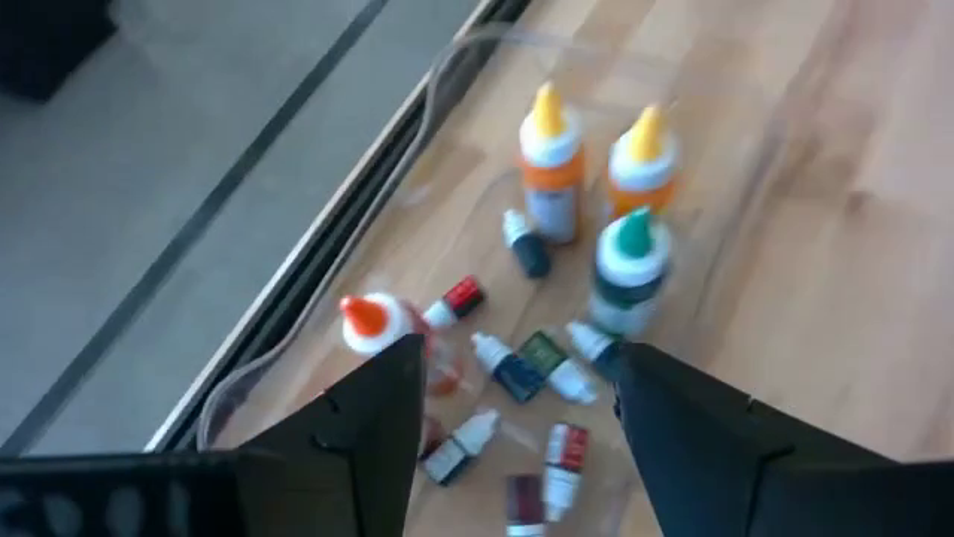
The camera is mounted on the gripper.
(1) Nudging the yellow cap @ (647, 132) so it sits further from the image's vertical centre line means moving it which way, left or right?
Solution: right
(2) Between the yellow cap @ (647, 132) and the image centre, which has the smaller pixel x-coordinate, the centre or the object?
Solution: the centre
